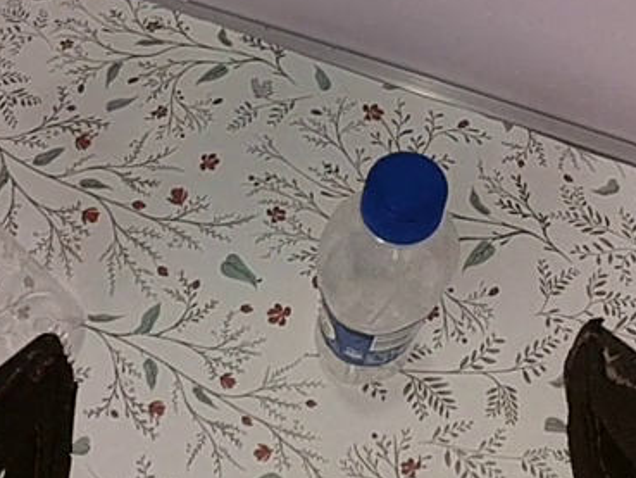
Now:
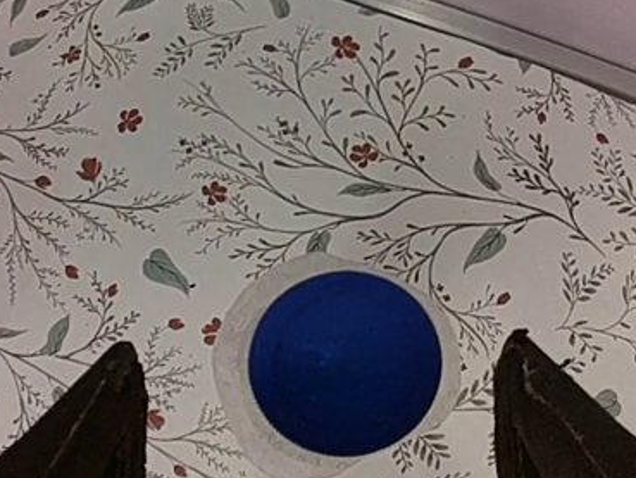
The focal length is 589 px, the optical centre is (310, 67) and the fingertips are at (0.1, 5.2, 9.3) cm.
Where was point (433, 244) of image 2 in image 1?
[440, 251]
